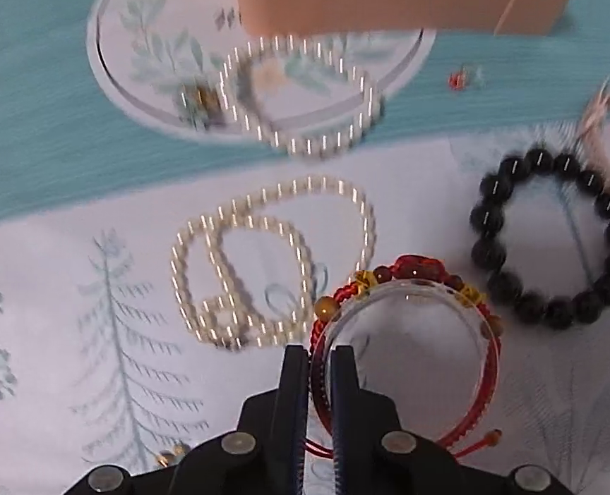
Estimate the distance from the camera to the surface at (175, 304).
I'd say 6.9 inches.
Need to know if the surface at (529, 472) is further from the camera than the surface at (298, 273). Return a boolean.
false
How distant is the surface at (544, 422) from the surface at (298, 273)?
5.1 inches
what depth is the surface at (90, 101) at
I'd estimate 7.9 inches.
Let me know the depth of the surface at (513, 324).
6.8 inches.
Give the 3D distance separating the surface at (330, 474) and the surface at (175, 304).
About 3.7 inches.
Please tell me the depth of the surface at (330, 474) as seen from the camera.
The depth is 6.2 inches.
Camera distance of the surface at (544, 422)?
The depth is 6.3 inches.
